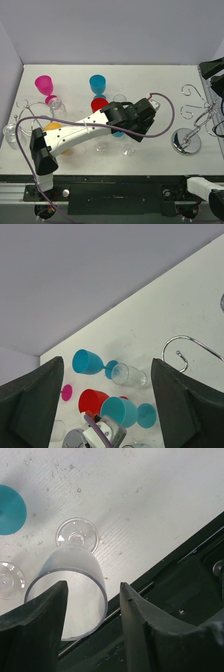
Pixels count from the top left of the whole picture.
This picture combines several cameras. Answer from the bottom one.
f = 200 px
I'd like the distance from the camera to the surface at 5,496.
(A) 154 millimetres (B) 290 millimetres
(B) 290 millimetres

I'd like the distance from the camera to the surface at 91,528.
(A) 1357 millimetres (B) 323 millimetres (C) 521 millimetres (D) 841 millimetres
(B) 323 millimetres

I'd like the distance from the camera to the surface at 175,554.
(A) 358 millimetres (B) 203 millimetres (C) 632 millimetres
(A) 358 millimetres

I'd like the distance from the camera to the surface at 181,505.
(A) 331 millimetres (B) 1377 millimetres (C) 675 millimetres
(A) 331 millimetres

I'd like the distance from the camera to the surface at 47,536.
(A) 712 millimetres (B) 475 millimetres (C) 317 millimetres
(C) 317 millimetres

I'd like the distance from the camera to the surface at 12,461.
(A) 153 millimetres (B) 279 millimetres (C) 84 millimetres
(B) 279 millimetres

